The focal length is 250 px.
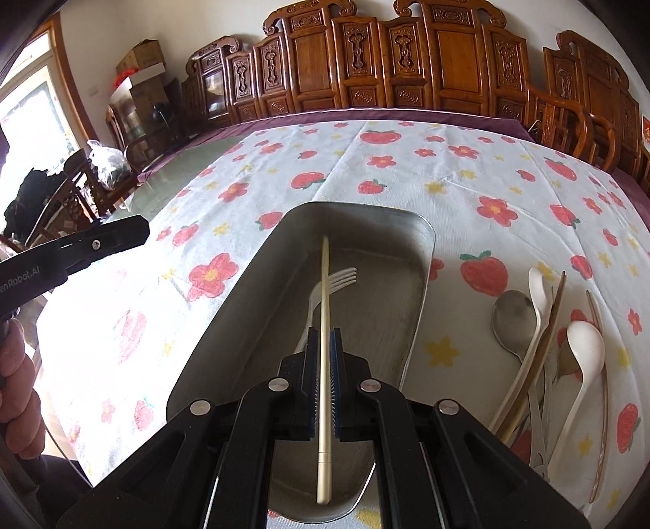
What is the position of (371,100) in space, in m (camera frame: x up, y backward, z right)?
(0.822, -0.959, 0.229)

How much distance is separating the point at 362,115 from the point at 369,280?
3.107 feet

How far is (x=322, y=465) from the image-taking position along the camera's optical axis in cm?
9.1

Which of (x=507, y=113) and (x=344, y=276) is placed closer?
(x=344, y=276)

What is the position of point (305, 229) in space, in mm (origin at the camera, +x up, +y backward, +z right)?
(40, -221, -16)

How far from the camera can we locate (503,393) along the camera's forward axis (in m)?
0.128

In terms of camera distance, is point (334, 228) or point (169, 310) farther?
point (169, 310)

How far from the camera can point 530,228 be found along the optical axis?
212 mm

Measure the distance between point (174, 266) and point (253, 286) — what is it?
0.181 metres

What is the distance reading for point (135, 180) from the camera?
4.072 feet

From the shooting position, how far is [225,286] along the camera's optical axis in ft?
0.803

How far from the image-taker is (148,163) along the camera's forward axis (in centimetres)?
121.1

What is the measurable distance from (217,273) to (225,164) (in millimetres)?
345

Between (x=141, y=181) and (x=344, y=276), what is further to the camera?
(x=141, y=181)

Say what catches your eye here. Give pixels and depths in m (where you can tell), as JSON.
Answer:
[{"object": "white plastic fork", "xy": [339, 278], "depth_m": 0.219}, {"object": "metal tray", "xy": [419, 261], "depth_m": 0.202}, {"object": "metal spoon", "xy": [513, 322], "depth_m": 0.148}, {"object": "cream spoon", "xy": [538, 285], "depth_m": 0.142}, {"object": "cream chopstick", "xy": [325, 309]}, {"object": "white ceramic spoon", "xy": [585, 346]}]

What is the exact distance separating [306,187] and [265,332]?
0.220 m

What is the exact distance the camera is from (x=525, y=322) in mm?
140

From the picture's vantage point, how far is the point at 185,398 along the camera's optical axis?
128 mm
